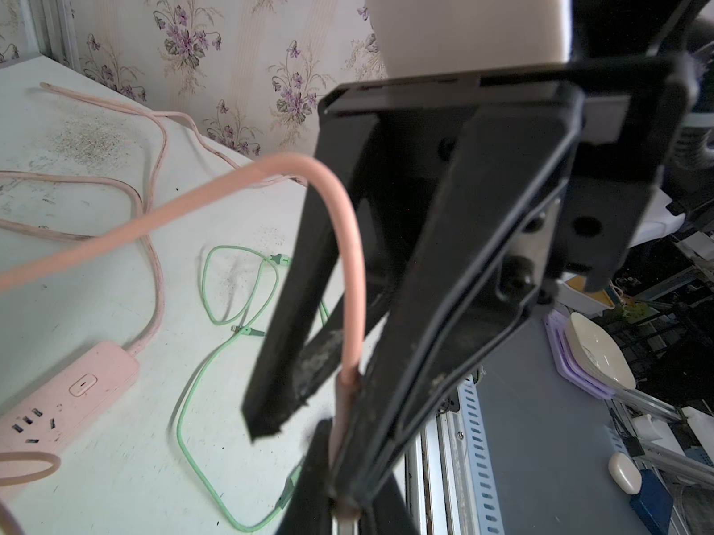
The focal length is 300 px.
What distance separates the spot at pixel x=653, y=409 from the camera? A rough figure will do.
28 in.

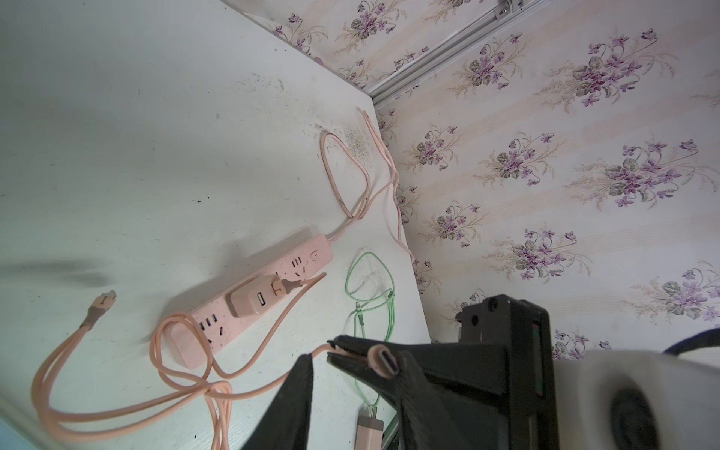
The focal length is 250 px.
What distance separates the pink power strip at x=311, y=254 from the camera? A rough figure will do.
15 in.

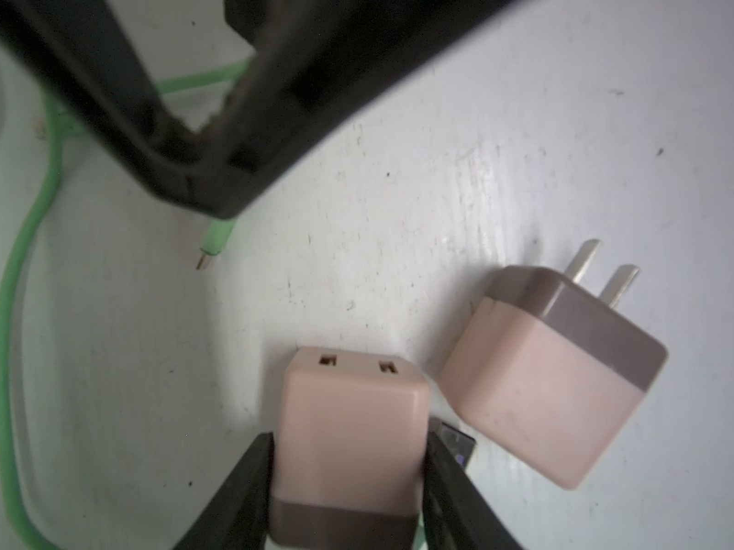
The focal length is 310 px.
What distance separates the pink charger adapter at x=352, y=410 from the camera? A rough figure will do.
3 in.

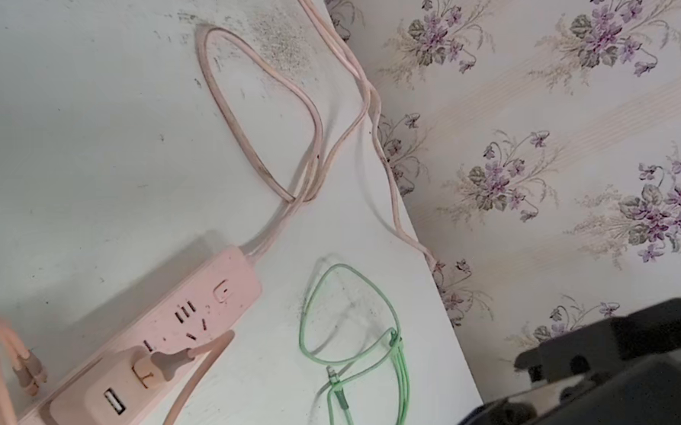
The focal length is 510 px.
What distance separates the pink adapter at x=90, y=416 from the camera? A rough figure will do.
9 in.

